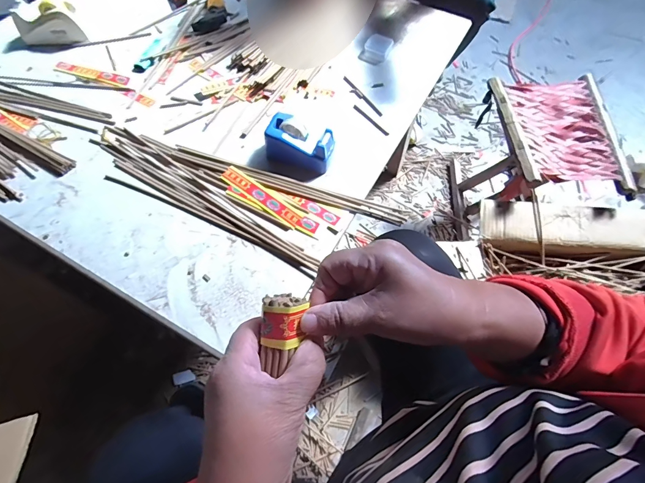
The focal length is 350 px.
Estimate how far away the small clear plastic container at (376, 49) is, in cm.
65.4
